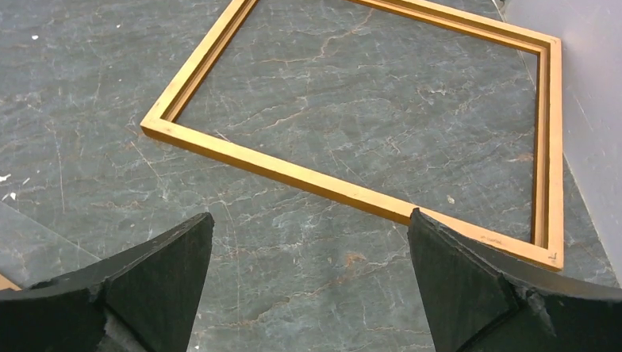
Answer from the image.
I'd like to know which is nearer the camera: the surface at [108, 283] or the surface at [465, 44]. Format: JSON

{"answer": "surface at [108, 283]"}

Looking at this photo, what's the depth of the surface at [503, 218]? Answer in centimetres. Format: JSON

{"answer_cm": 35.1}

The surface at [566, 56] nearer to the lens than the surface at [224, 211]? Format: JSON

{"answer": false}

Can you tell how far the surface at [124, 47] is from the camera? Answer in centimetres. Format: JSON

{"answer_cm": 43.4}

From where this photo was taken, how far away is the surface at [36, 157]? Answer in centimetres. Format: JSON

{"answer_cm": 35.3}

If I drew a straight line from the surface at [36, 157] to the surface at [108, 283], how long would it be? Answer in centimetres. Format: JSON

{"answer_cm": 36.8}

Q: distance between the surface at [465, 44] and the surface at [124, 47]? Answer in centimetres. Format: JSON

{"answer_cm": 45.3}

